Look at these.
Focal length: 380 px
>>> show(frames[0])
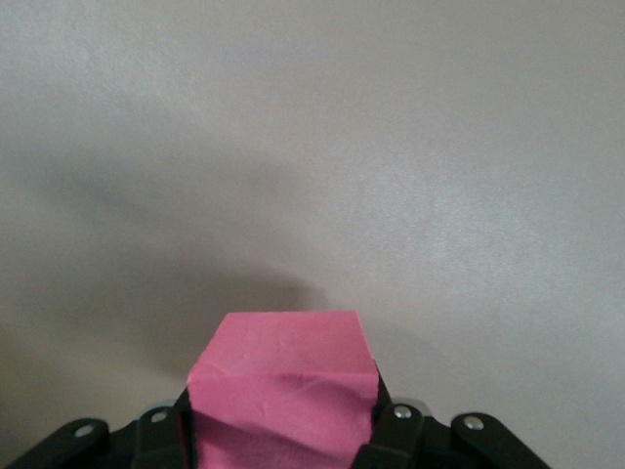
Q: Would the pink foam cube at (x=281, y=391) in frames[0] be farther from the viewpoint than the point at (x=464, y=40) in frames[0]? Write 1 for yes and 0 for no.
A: 0
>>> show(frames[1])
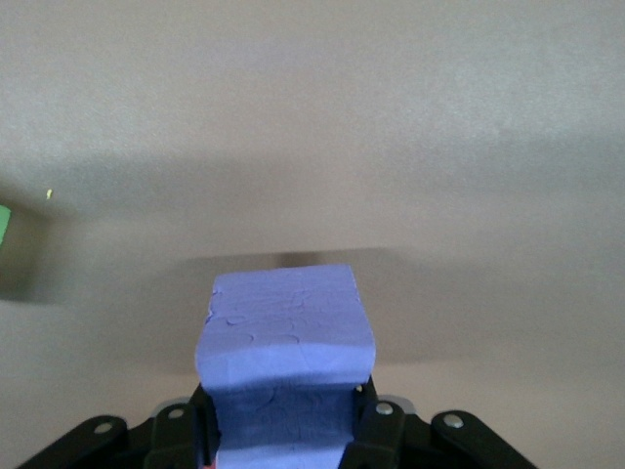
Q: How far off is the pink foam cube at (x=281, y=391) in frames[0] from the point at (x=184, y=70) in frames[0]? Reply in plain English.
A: About 17.0 cm.
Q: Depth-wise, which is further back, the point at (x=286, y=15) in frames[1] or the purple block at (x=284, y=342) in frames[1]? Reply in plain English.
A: The point at (x=286, y=15) in frames[1] is deeper.
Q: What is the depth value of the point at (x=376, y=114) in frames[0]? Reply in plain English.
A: The camera is 20.4 cm from the point at (x=376, y=114) in frames[0].
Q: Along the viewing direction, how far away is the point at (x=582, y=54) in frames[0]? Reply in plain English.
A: About 20.3 cm.
